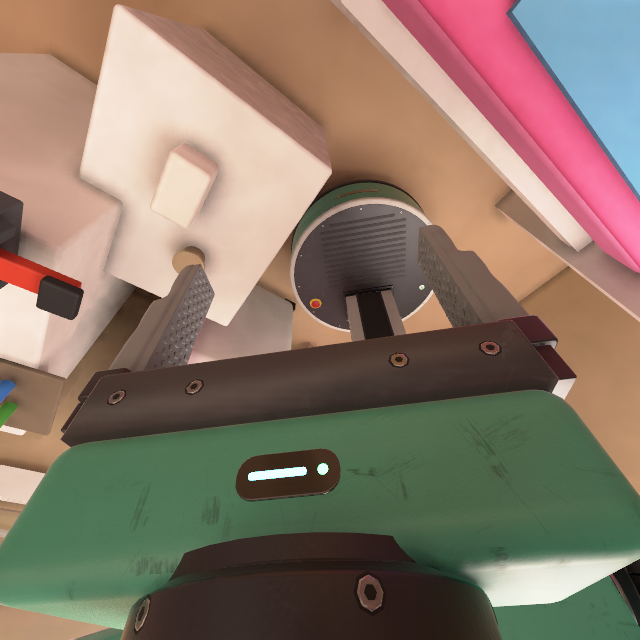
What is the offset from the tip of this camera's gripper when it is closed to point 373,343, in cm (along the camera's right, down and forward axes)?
(1.9, 3.6, -8.4)

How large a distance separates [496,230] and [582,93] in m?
1.00

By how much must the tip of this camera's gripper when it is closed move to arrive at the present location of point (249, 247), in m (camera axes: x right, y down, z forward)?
(-0.170, -0.150, 0.606)

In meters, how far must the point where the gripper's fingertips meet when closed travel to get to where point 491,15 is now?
0.48

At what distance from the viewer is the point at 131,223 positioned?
2.364 feet

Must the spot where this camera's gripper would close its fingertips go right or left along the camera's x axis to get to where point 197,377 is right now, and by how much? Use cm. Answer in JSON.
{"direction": "left", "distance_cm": 2.6}

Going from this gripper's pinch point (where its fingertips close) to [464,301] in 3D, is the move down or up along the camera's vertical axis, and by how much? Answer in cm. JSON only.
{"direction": "down", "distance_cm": 2.4}

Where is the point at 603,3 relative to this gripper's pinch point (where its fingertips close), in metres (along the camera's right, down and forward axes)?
(0.349, -0.354, 0.214)

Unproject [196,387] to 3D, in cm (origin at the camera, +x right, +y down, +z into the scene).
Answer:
(-3.0, 1.7, 7.6)

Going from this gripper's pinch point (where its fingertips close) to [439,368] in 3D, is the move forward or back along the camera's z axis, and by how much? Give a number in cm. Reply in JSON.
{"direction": "back", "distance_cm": 9.3}

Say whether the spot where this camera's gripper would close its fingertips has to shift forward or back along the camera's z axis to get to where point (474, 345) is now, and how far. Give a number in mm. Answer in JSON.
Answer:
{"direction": "back", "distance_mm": 90}

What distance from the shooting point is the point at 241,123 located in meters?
0.60

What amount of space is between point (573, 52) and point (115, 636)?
3.191 feet

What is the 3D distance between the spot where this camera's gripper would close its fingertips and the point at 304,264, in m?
0.97

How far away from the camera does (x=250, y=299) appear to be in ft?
4.43

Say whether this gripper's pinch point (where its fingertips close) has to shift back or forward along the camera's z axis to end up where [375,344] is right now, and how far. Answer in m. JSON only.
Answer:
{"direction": "back", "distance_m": 0.084}

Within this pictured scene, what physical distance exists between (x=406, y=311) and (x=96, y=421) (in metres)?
1.27

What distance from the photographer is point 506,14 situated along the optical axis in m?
0.39

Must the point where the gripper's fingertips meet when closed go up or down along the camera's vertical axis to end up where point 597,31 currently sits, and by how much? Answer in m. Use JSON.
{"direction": "up", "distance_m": 0.335}

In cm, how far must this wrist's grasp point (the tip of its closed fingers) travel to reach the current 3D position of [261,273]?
67.9
